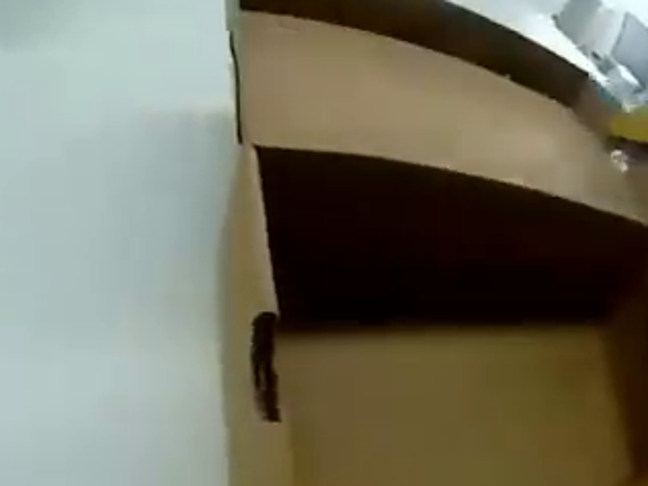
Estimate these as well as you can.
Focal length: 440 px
the shoe box at (466, 429) depth ... 18.4 centimeters.
viewer distance to pixel (154, 124) ... 26.2 centimeters.
depth reading for pixel (81, 271) ... 19.1 centimeters.
larger camera distance pixel (390, 433) or pixel (390, 15) ... Pixel (390, 15).
